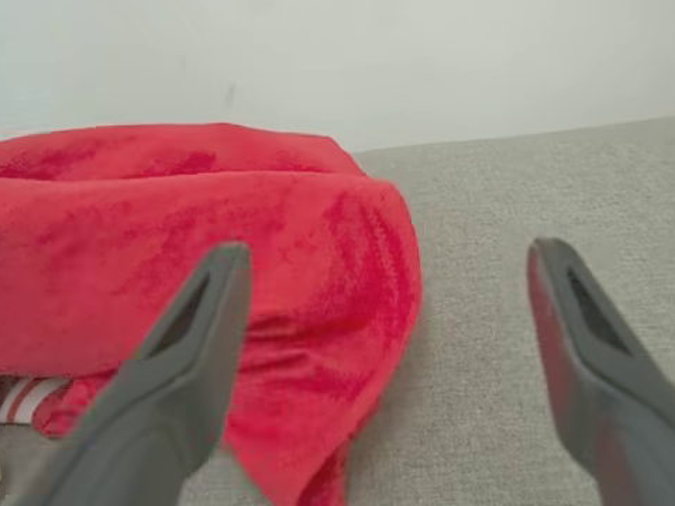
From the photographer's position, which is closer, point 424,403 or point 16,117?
point 424,403

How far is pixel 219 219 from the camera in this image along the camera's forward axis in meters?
0.25

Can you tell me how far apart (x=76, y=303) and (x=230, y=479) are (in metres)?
0.08

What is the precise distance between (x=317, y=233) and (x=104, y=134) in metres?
0.13

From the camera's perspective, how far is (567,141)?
451 mm

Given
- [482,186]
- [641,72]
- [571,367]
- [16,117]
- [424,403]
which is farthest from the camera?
[16,117]

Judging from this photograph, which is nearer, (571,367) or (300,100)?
(571,367)

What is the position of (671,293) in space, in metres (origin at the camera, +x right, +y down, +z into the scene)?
(0.144, 0.018, 0.285)

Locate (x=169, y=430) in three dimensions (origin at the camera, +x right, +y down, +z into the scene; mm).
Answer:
(-20, 21, 86)

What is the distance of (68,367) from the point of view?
25.4cm

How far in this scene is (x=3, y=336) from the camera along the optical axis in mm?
247

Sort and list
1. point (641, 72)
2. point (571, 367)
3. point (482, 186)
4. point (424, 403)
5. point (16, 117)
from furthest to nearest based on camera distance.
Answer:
1. point (16, 117)
2. point (641, 72)
3. point (482, 186)
4. point (424, 403)
5. point (571, 367)

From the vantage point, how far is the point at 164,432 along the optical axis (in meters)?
0.08

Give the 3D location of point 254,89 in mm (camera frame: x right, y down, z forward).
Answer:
(-77, -155, 660)

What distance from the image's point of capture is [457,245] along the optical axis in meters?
0.34

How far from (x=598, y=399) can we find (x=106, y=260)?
198mm

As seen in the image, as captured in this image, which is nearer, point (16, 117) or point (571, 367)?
point (571, 367)

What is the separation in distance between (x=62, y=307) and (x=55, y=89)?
0.49 m

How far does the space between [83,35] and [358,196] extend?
49.2 cm

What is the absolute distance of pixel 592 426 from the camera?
8.1 cm

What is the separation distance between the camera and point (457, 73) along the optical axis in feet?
2.09

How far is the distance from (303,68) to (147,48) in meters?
0.14

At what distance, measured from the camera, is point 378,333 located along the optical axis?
0.24 m
